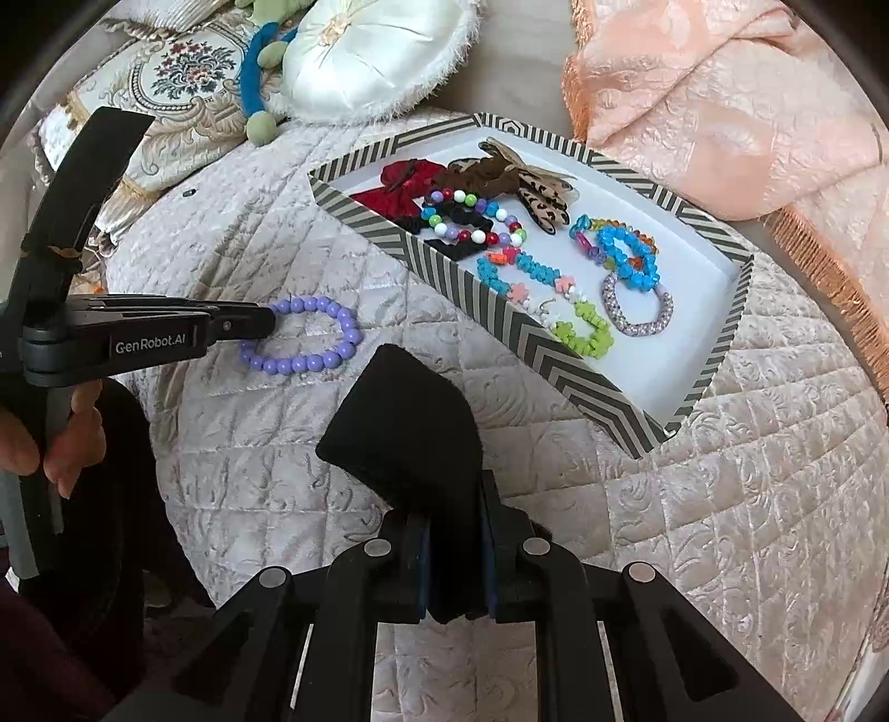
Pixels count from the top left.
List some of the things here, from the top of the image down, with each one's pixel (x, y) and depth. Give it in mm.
- red scrunchie: [404, 181], 243 mm
- multicolored bead bracelet: [516, 235], 217 mm
- blue bead bracelet: [645, 279], 193 mm
- multicolored bead bracelet: [598, 344], 178 mm

